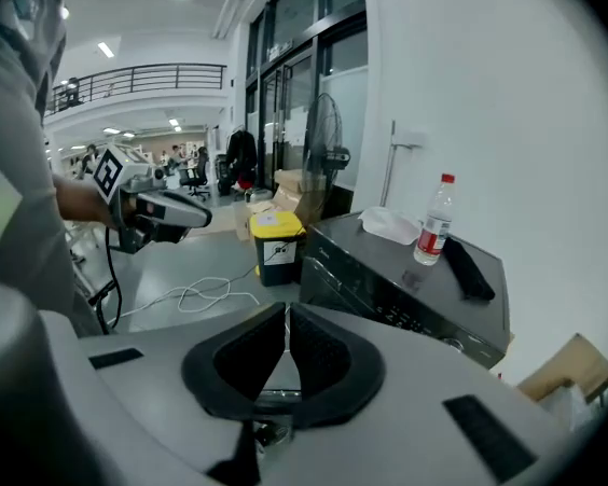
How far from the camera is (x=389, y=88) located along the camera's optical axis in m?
0.70

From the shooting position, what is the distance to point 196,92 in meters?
2.58

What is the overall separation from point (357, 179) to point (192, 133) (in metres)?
6.44

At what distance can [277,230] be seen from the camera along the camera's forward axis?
1.12 m

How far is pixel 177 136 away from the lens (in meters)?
4.12

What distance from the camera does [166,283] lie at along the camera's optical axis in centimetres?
116.4

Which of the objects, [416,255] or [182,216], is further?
[416,255]

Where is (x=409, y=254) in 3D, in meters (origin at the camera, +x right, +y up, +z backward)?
(0.289, -0.037, -0.415)

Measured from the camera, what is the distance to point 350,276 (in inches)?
16.15

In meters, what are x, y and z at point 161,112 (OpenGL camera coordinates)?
(-4.629, 4.186, -3.169)

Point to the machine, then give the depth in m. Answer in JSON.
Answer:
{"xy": [408, 278], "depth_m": 0.332}

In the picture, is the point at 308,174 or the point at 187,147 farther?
the point at 187,147

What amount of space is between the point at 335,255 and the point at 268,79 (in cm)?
336.8

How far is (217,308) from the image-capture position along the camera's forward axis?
110.3 centimetres

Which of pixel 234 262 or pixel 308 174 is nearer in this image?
pixel 308 174

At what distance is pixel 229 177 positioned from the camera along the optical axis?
3.29 meters

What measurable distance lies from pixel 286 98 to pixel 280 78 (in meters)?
0.37

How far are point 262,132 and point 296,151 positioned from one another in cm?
133.4
